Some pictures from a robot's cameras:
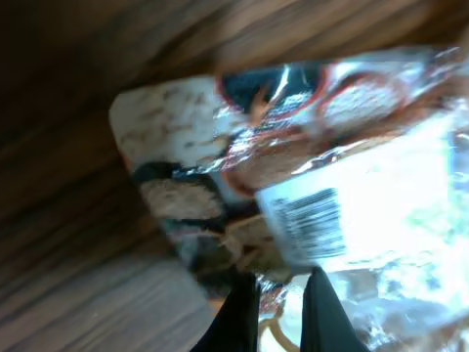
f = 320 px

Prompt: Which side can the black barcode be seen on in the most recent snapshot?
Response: right

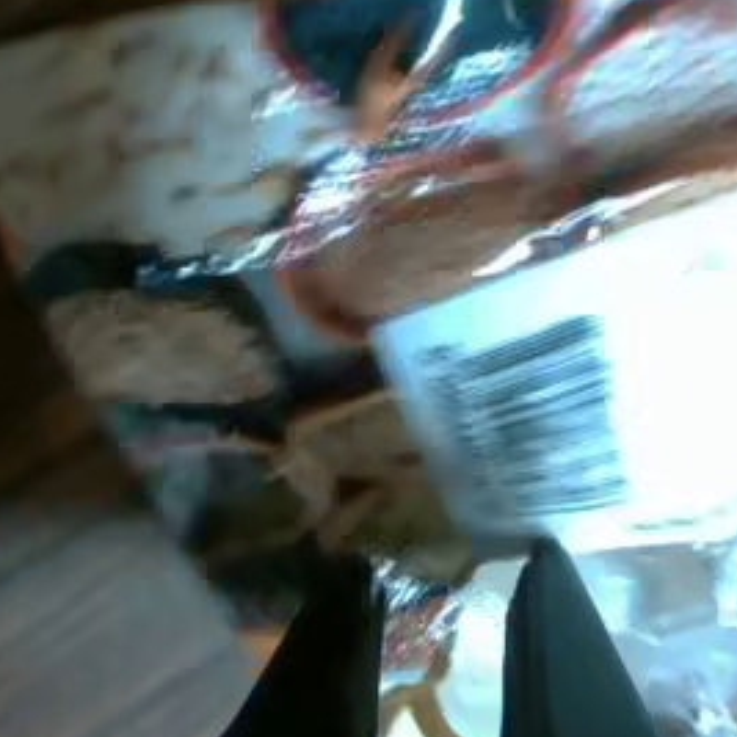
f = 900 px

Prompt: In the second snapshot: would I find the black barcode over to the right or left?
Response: right

